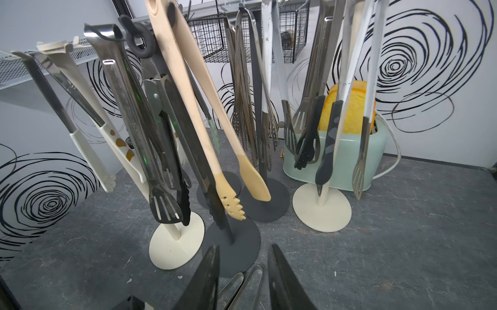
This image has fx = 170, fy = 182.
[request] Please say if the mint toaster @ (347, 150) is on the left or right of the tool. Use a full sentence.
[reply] The side of the gripper that the mint toaster @ (347, 150) is on is the right.
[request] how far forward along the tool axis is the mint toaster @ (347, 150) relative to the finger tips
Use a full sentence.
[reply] Counting only the direction the gripper points, the mint toaster @ (347, 150) is ahead of the jaw tips by 11.7 inches.
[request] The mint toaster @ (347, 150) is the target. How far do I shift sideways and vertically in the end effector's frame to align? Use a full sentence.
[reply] In the gripper's frame, pointing the fingers straight at the mint toaster @ (347, 150) calls for a shift of 9.2 inches right and 3.2 inches down.
